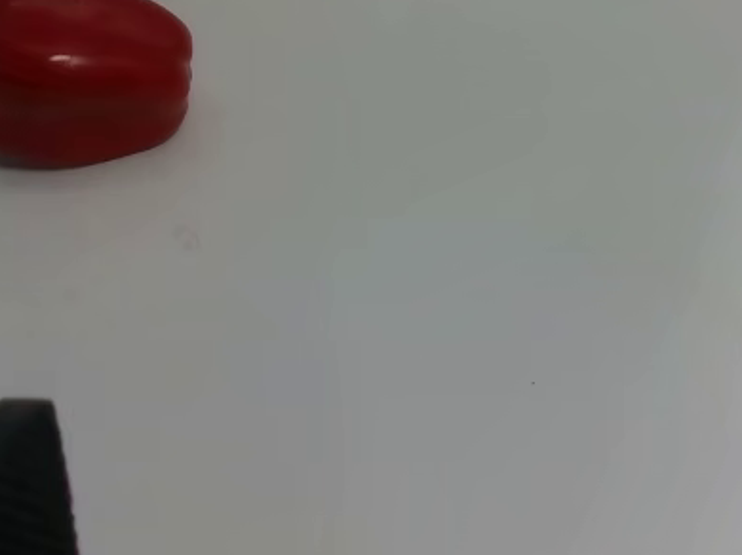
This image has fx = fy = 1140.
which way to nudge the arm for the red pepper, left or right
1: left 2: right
1
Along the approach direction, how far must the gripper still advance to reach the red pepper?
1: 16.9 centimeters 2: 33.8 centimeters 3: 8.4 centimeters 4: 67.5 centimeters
2
